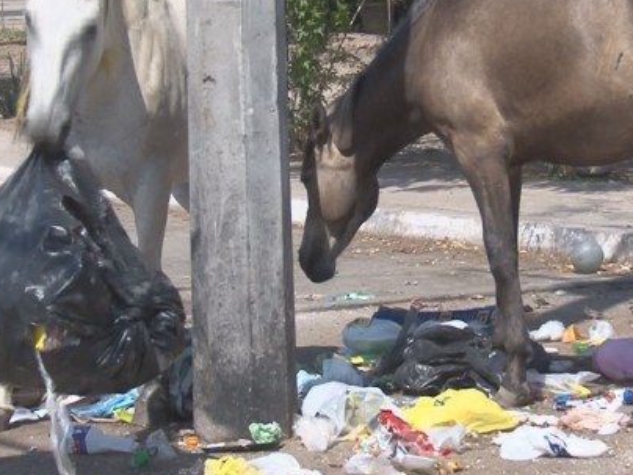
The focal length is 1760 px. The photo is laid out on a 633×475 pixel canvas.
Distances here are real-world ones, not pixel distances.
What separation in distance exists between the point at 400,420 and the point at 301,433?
38 centimetres

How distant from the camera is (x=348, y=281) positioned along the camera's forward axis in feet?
34.6

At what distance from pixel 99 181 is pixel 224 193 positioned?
957mm

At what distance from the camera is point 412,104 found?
770 centimetres

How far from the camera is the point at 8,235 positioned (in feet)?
20.3

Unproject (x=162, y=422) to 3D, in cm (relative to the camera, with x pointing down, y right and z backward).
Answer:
(74, -62, -704)

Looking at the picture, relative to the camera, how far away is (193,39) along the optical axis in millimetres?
6523

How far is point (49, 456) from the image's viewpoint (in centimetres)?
663

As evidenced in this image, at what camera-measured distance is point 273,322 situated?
21.7 ft

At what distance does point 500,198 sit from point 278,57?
1.27 meters

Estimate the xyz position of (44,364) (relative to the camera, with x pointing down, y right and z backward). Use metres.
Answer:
(0.42, -0.91, -5.88)

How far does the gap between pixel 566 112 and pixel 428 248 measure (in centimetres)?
476

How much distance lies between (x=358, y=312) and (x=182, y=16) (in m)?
2.31

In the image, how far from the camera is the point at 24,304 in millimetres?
5902

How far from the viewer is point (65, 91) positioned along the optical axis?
6532mm

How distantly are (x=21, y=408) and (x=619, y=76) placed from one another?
2.80 metres

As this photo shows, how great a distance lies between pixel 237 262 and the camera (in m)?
6.55

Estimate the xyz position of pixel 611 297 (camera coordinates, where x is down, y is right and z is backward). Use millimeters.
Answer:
(324, 1606, -9545)
